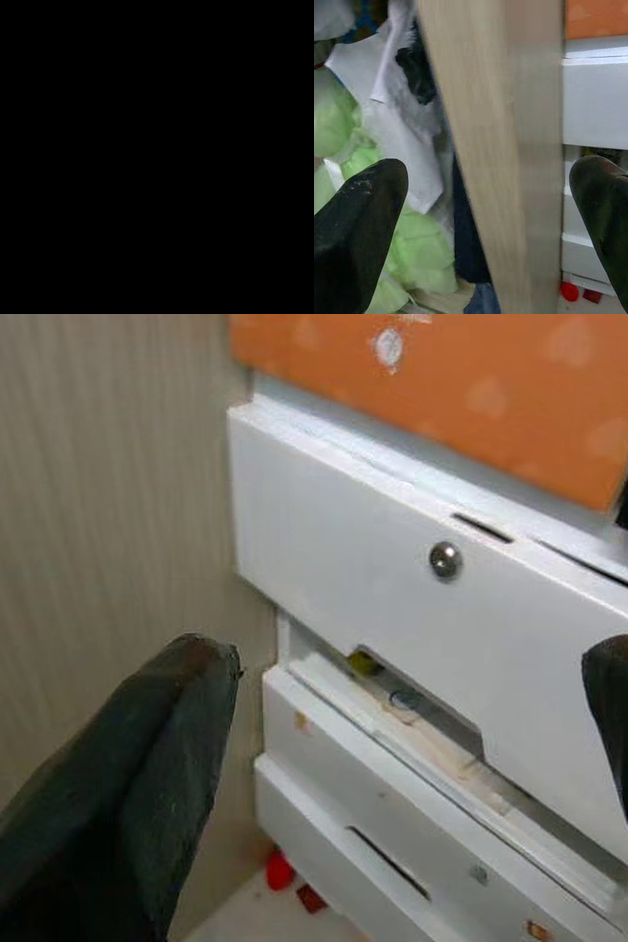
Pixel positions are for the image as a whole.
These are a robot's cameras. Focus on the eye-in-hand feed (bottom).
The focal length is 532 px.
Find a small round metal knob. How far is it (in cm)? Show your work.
Pixel: (445, 560)
Edges: (431, 547), (458, 573)
Span in pixels = √((458 − 431)² + (573 − 547)²) = 37 px
Real span ≈ 1.9 cm
Distance = focal length × real span / span in pixels = 532 × 1.9 / 37 = 27.3 cm
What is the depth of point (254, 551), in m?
0.41
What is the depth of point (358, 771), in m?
0.48
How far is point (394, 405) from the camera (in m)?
0.28
